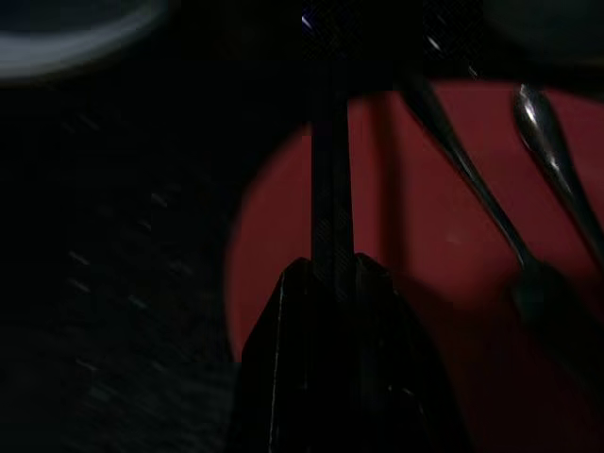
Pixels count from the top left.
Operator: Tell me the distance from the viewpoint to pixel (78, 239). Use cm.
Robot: 19.4
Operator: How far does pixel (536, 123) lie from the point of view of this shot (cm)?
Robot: 17.1
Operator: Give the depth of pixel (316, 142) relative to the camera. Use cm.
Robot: 11.7
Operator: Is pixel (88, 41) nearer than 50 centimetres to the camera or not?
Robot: Yes
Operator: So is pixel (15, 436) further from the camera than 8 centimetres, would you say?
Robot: Yes
